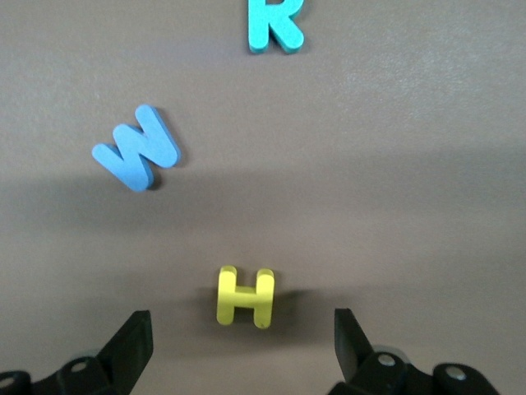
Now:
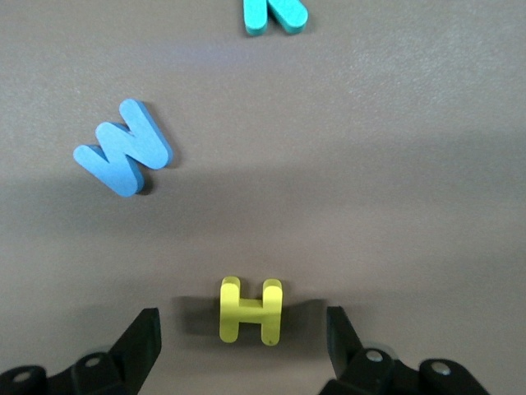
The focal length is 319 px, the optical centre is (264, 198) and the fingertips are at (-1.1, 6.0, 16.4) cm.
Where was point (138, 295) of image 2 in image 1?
[142, 282]
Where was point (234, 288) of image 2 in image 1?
[231, 276]
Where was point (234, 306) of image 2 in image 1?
[230, 292]
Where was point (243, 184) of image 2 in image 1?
[242, 184]
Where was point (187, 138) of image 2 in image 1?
[194, 141]
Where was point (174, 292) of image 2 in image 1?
[176, 279]
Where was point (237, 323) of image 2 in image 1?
[232, 308]
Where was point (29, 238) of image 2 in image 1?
[46, 227]
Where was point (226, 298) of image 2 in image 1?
[223, 285]
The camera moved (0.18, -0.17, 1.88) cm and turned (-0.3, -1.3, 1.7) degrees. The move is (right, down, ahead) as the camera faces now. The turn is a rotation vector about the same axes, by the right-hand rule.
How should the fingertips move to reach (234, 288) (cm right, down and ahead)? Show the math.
Match in image 1: (231, 276)
Lens distortion: small
Corrected for the turn = (231, 276) rotated by (0.3, 1.3, -1.7) degrees = (241, 275)
Parallax in y = 275 − 288 = -13 px
Pixels from centre = 275 − 198 = 77 px
Depth = (focal length × move down − pixels from centre × move ahead) ÷ parallax = (319 × (-0.17) − 77 × 1.88) ÷ (-13) = (-54.23 − 144.76) ÷ (-13) = -198.99 ÷ (-13) = 15.3 cm
Right of the camera = (x − centre x) × depth ÷ focal length = (234 − 264) × 15.3 ÷ 319 = -1.4 cm
Down from the camera = (y − centre y) × depth ÷ focal length = (288 − 198) × 15.3 ÷ 319 = 4.3 cm
From the fingertips = (right, down, depth) − fingertips = (-1.4, 4.3, 15.3) − (-1.1, 6.0, 16.4) = (-0.3, -1.7, -1.1) cm
If I closed now, would that point be between the fingertips? maybe
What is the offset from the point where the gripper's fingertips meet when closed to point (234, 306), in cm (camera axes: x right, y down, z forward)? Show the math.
Match in image 1: (230, 292)
Lens distortion: small
Corrected for the turn = (230, 292) rotated by (0.3, 1.3, -1.7) degrees = (240, 291)
Parallax in y = 291 − 306 = -15 px
Pixels from centre = 291 − 198 = 93 px
Depth = (focal length × move down − pixels from centre × move ahead) ÷ parallax = (319 × (-0.17) − 93 × 1.88) ÷ (-15) = (-54.23 − 174.84) ÷ (-15) = -229.07 ÷ (-15) = 15.3 cm
Right of the camera = (x − centre x) × depth ÷ focal length = (234 − 264) × 15.3 ÷ 319 = -1.4 cm
Down from the camera = (y − centre y) × depth ÷ focal length = (306 − 198) × 15.3 ÷ 319 = 5.2 cm
From the fingertips = (right, down, depth) − fingertips = (-1.4, 5.2, 15.3) − (-1.1, 6.0, 16.4) = (-0.3, -0.8, -1.1) cm
If I closed now, would that point be between the fingertips? yes
